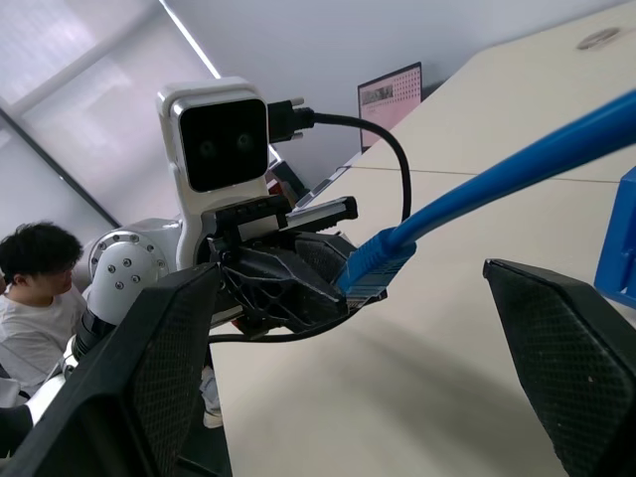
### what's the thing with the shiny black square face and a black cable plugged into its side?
it looks like a camera mounted on the wrist of another robot arm.

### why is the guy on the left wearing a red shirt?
his shirt is actually white

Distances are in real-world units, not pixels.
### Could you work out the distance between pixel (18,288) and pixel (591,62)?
1295mm.

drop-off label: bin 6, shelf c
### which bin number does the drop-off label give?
the label says bin 6.

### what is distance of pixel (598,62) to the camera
465mm.

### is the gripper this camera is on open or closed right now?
it's open, with a wide gap between its two black fingers.

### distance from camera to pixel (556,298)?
72mm.

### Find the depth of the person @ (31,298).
1053mm.

